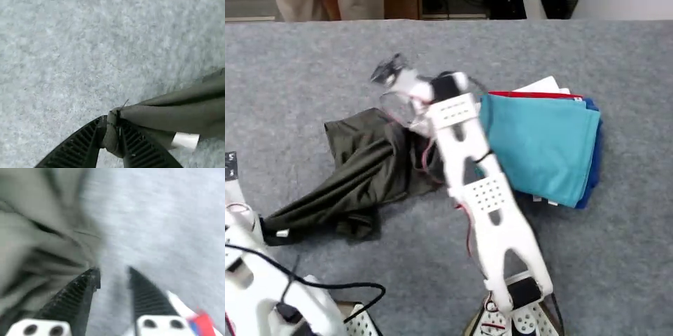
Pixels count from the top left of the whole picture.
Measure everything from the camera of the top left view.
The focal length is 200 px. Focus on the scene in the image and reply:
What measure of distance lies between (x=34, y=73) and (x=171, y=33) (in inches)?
4.75

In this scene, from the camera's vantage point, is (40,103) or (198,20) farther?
(40,103)

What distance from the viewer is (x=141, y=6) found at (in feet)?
0.508

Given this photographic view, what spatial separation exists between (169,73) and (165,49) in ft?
0.061

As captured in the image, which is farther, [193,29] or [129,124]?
[193,29]

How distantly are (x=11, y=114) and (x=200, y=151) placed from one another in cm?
17.0

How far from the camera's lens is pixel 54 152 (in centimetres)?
9.5

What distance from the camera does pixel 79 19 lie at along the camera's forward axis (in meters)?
0.167

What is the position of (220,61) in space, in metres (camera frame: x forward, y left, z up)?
(0.147, -0.079, 0.017)

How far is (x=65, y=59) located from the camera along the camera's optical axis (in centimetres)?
17.3

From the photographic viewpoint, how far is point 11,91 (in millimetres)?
190

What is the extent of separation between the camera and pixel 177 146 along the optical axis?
5.89 inches

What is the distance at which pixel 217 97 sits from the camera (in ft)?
0.458

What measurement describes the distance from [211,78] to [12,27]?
0.170m

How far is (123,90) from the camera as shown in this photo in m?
0.165

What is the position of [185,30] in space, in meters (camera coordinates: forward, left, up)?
(0.150, -0.054, 0.040)

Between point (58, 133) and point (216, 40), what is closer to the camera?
point (216, 40)
